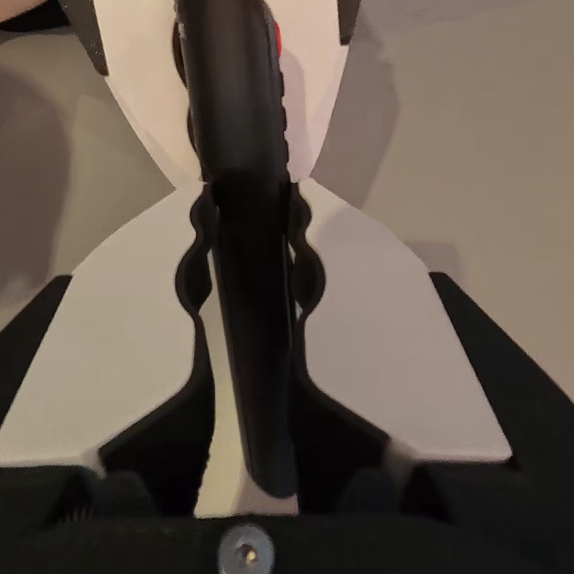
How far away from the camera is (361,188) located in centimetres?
31.3

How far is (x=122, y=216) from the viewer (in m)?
0.326

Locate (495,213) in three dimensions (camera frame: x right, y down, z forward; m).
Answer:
(0.126, -0.048, 0.303)

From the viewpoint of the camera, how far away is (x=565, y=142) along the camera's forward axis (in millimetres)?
304

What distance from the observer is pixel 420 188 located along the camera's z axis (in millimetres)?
309

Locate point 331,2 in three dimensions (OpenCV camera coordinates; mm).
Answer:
(12, -79, 125)

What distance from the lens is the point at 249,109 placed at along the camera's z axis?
0.111 metres

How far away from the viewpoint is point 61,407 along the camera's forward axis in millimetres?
71

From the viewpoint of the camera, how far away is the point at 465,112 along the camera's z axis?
0.313m

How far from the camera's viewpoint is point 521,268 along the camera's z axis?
0.297m

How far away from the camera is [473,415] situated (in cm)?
7.4
